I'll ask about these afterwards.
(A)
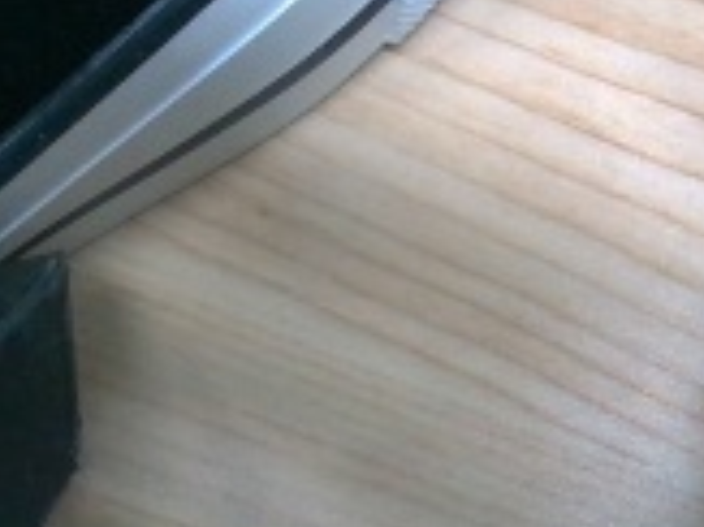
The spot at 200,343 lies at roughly 10.7cm from the camera.
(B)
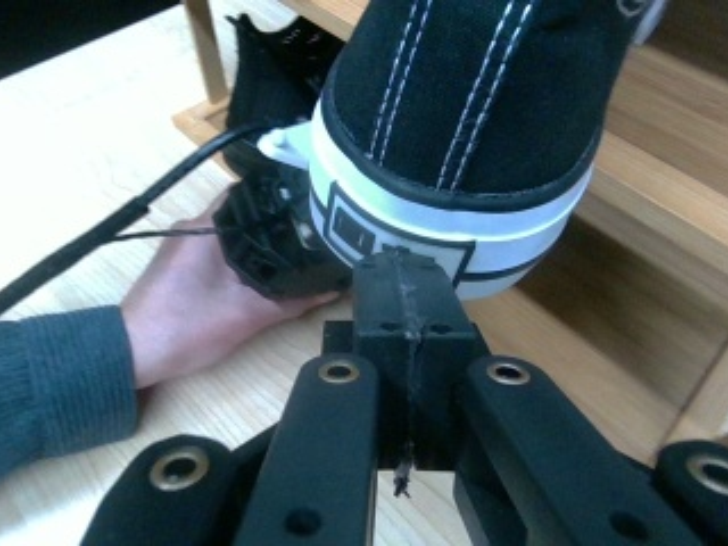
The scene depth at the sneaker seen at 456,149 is 13.2cm.
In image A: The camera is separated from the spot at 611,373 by 10.6cm.
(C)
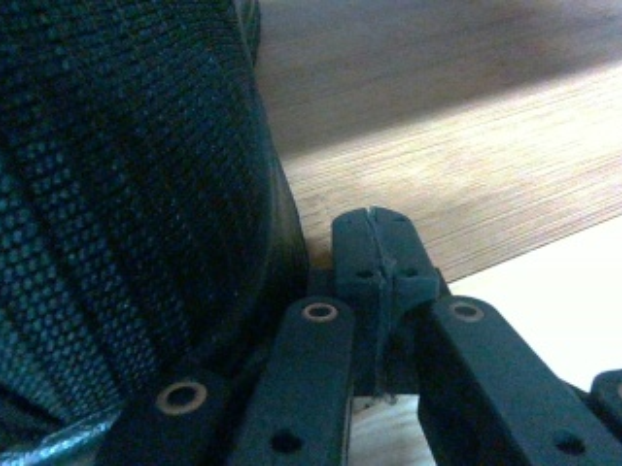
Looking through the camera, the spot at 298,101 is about 15.5cm away.
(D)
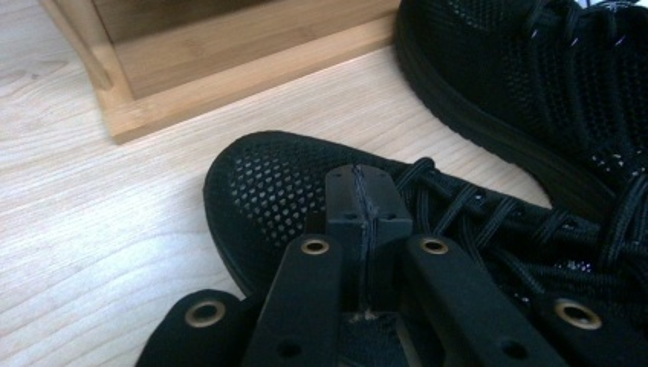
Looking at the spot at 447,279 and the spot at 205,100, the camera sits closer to the spot at 447,279.
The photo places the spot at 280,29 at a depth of 25.7cm.
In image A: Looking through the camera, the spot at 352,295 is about 11.0cm away.
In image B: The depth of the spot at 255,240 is 24.9cm.
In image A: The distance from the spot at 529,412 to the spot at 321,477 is 2.4cm.
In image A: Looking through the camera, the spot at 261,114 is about 11.2cm away.
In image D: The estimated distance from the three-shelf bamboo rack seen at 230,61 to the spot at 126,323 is 17.7cm.
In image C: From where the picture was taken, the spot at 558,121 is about 14.6cm away.
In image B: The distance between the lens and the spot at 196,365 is 27.9cm.
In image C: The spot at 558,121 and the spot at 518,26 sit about 5.8cm from each other.
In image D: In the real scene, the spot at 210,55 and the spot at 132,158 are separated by 9.2cm, point to point.
